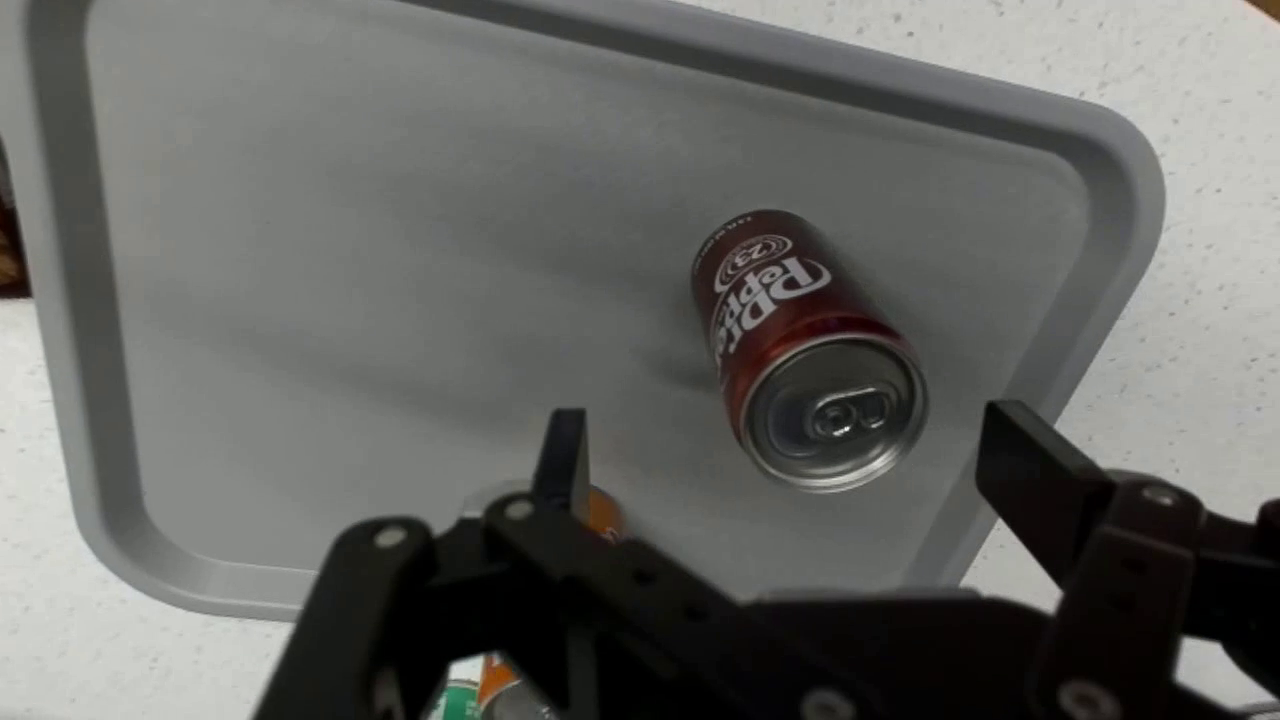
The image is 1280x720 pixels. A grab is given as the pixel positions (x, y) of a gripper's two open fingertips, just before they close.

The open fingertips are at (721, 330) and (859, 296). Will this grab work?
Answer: No

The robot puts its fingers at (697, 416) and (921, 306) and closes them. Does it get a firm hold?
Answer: Yes

